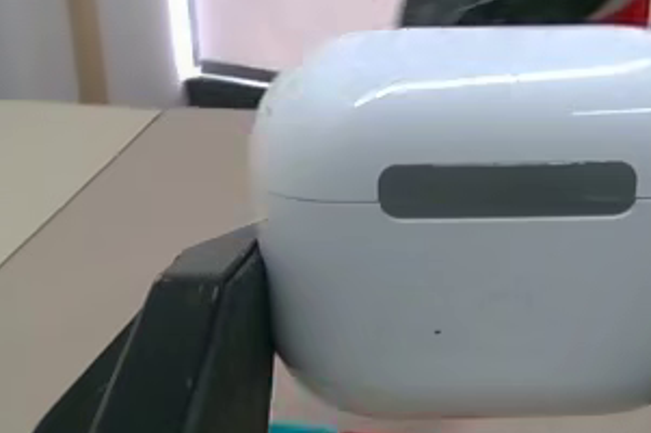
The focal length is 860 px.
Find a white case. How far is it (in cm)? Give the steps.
Position in the image: (472, 256)
Opposite edges: (498, 30), (503, 415)
Apparent span = sqrt((503 - 498)^2 + (415 - 30)^2) = 385 px
Actual span ≈ 4.1 cm
Depth = focal length * actual span / apparent span = 860 * 4.1 / 385 = 9.2 cm
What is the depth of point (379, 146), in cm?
8.2
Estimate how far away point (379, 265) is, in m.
0.086
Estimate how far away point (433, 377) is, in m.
0.091
